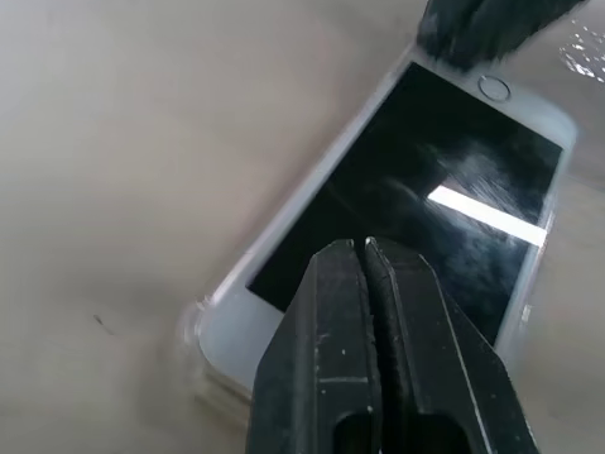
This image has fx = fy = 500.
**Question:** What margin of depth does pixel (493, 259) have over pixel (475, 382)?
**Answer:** 6.7 cm

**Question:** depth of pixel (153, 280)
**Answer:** 10.4 cm

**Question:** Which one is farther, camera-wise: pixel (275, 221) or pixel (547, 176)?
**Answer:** Pixel (547, 176)

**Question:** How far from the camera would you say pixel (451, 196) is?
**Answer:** 13.4 cm

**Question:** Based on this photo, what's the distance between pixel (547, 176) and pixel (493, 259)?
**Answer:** 4.2 cm

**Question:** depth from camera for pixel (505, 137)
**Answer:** 15.3 cm

